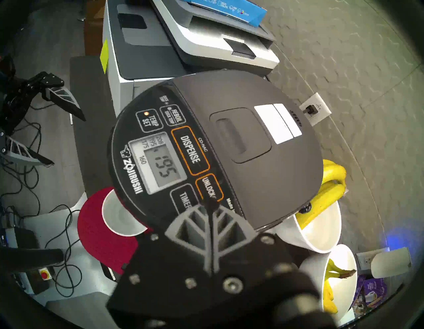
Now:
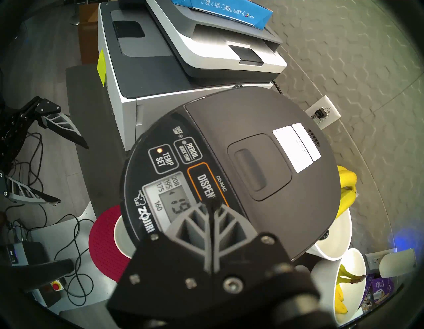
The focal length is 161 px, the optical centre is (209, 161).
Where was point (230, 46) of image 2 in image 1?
[224, 39]
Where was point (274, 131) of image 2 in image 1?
[255, 107]
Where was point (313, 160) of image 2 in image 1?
[293, 135]
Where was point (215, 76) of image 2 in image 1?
[209, 65]
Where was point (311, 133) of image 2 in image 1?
[293, 114]
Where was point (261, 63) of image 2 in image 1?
[253, 56]
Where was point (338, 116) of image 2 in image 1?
[328, 112]
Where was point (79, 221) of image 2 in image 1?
[71, 211]
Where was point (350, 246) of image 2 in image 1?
[340, 242]
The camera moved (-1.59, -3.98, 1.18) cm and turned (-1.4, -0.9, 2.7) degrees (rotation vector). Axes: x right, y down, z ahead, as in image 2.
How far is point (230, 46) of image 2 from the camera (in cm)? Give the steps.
Match in image 1: (224, 39)
Lens distortion: too large to triangulate
Depth by eye ≈ 29.0 cm
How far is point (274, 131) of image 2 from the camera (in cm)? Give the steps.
Match in image 1: (255, 107)
Lens distortion: small
Corrected for the turn = (255, 107) rotated by (1.4, 0.9, -2.7) degrees = (255, 100)
Shift in y = 100 − 131 = -31 px
Pixels from centre = 100 − 161 = -61 px
Depth = (focal length × move down − pixels from centre × move ahead) / shift = (161 × (-3.98) − (-61) × 1.18) / (-31) = (-640.78 − (-71.98)) / (-31) = -568.8 / (-31) = 18.3 cm
